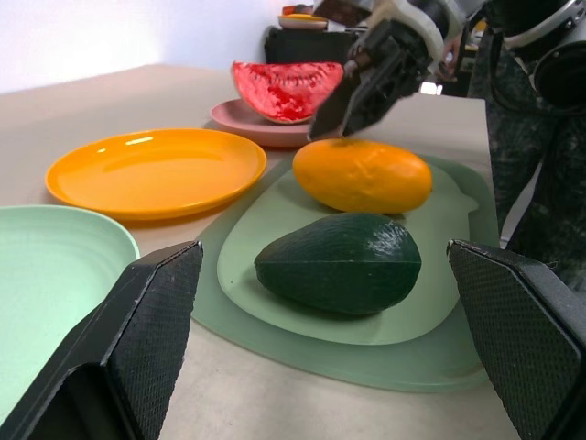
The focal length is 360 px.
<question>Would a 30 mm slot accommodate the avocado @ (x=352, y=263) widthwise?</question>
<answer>No</answer>
